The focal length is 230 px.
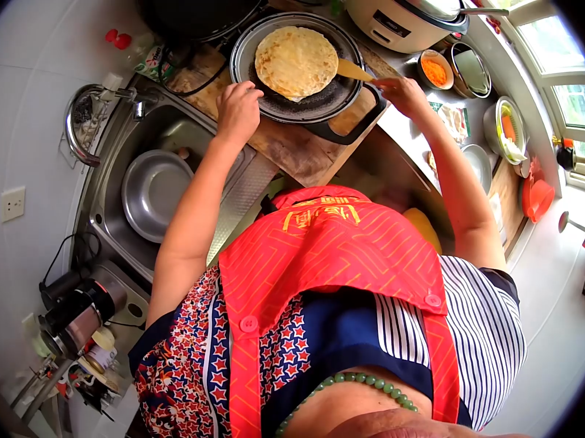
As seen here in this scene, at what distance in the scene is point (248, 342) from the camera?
0.166m

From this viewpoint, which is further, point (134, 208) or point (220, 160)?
point (134, 208)

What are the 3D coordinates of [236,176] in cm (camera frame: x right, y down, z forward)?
(-14.4, -11.0, 55.9)

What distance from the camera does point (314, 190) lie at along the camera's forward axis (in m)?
0.459

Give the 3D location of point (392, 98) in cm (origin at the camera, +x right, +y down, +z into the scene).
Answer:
(19.8, -23.4, 36.4)

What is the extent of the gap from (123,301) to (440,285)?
2.860ft

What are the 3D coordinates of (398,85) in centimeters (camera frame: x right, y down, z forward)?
(20.4, -25.0, 33.6)

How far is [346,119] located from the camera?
20.48 inches

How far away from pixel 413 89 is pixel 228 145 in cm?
35.5

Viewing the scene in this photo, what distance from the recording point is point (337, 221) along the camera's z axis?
224 mm

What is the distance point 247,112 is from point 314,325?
341 mm

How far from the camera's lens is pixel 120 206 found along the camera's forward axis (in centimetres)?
67.8

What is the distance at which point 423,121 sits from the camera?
321 mm

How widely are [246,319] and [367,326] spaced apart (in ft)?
0.336

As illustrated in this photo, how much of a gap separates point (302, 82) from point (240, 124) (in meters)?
0.205

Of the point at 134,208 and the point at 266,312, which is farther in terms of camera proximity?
the point at 134,208

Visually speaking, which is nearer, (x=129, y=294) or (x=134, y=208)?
(x=129, y=294)

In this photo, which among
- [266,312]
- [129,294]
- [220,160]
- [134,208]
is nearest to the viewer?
[266,312]

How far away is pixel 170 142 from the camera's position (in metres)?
0.708

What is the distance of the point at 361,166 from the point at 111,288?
1.433 metres

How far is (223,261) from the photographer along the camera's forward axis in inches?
10.13

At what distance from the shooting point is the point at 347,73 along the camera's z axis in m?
0.418

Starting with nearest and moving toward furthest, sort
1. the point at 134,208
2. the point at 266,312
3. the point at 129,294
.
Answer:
the point at 266,312 → the point at 129,294 → the point at 134,208
